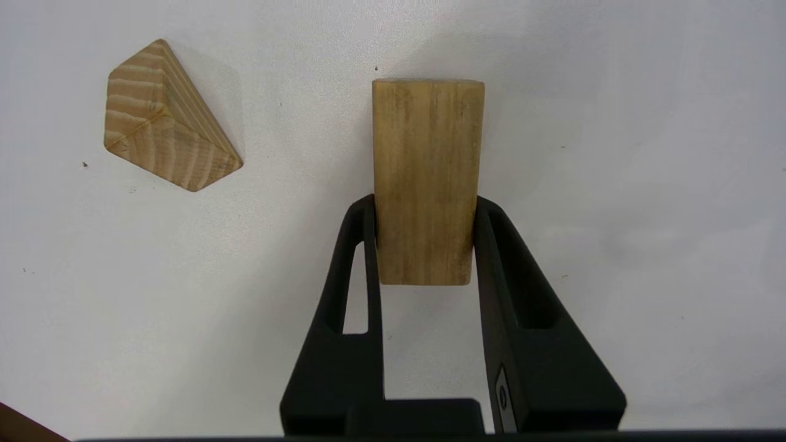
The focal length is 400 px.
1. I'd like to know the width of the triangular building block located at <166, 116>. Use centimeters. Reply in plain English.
The triangular building block located at <166, 116>: about 3.2 cm.
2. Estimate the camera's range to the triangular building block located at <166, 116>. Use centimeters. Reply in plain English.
11.6 cm, roughly.
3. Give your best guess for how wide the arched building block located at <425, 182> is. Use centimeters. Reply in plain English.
Around 2.9 cm across.
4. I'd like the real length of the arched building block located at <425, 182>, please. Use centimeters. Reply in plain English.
Roughly 6.0 cm at its longest.
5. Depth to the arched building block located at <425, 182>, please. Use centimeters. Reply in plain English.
Estimated at 11.2 cm.
